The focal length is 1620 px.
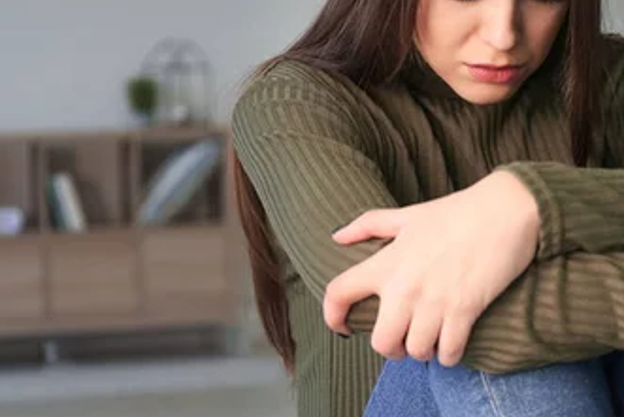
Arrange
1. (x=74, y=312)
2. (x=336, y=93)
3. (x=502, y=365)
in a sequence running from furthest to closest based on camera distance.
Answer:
(x=74, y=312) > (x=336, y=93) > (x=502, y=365)

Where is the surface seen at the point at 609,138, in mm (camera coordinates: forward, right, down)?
(1595, 295, -69)

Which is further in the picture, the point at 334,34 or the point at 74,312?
the point at 74,312

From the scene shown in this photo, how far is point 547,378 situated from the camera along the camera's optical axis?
114cm

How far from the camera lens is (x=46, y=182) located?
5.41 metres

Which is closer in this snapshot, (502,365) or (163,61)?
(502,365)

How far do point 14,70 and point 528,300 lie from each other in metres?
4.68

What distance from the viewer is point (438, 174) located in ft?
5.12

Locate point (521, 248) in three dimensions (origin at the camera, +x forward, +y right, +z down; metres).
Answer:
(1.16, 0.15, 0.03)

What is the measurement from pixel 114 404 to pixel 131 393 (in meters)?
0.18

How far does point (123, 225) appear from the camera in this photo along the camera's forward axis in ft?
17.8

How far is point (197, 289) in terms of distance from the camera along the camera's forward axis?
5.46 metres

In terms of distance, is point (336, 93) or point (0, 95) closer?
point (336, 93)

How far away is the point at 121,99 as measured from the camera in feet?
18.9

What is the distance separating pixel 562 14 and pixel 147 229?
401cm

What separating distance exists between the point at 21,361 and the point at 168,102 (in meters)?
1.05

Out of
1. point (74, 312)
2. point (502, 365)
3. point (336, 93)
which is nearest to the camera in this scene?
point (502, 365)

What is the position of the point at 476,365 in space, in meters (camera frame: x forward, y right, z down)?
(1.14, 0.12, 0.11)

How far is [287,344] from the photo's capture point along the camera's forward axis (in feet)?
5.61

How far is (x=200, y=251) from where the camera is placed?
17.9 feet

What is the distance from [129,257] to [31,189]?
1.49 feet

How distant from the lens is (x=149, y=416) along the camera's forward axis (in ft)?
14.9

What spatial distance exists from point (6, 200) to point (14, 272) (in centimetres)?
41
